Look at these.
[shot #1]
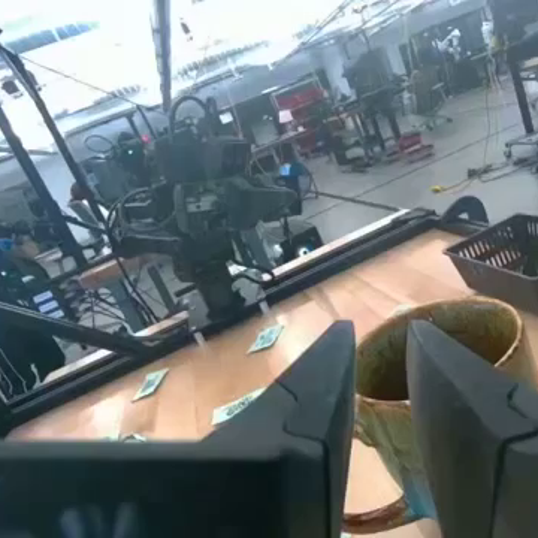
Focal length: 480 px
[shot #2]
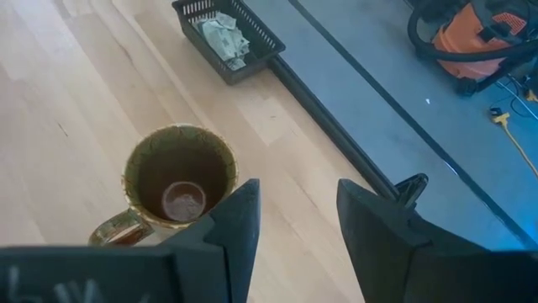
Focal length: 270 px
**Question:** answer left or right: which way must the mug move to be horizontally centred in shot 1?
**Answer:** Left.

